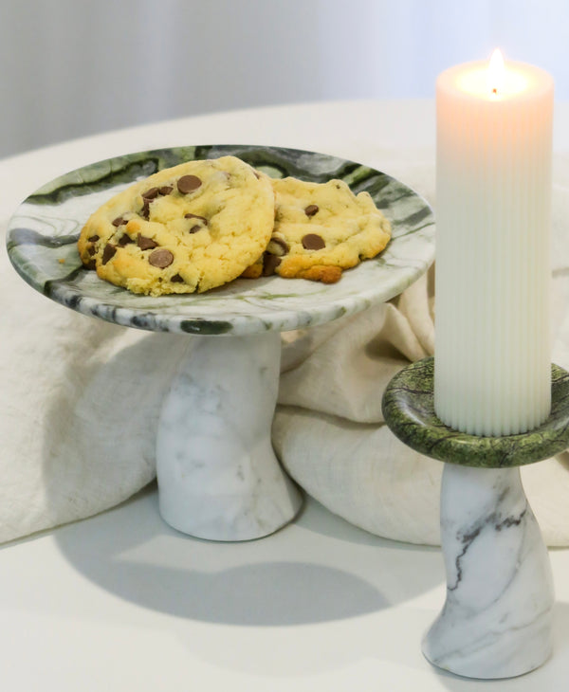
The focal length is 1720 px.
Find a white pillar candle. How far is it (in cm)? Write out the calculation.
Location: (494, 247)
Edge pixels: (491, 432), (503, 63)
Span in pixels = √((503 - 491)² + (432 - 63)²) = 369 px
Real span ≈ 13.9 cm
Depth = focal length · real span / span in pixels = 1720 · 13.9 / 369 = 64.8 cm
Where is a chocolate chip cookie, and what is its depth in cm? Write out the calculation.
Location: (182, 228)
Edge pixels: (82, 259), (273, 198)
Span in pixels = √((273 - 82)² + (259 - 198)²) = 201 px
Real span ≈ 9.5 cm
Depth = focal length · real span / span in pixels = 1720 · 9.5 / 201 = 81.3 cm
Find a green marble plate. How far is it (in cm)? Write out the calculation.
Location: (238, 297)
Edge pixels: (10, 247), (431, 251)
Span in pixels = √((431 - 10)² + (251 - 247)²) = 421 px
Real span ≈ 19.7 cm
Depth = focal length · real span / span in pixels = 1720 · 19.7 / 421 = 80.5 cm
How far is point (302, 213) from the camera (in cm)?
83.7
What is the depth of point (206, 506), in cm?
84.3
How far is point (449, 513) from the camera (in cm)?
70.2
